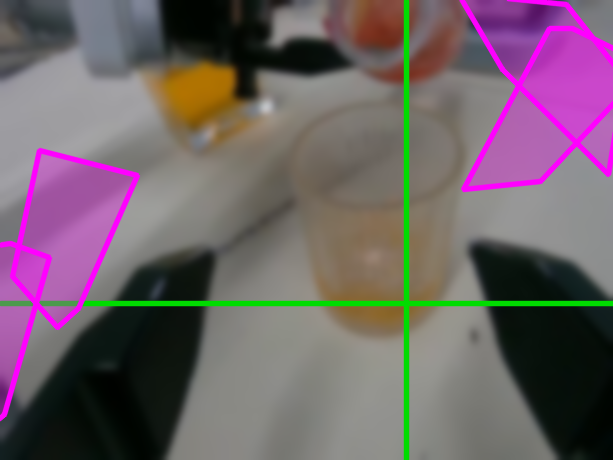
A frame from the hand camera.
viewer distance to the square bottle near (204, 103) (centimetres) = 30.5
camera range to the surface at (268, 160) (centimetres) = 30.7
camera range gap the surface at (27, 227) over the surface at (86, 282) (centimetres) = 4.6
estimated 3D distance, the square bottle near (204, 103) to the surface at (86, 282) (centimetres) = 16.2
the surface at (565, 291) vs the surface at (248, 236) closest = surface at (565, 291)
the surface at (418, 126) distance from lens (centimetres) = 16.4
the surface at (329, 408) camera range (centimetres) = 17.3
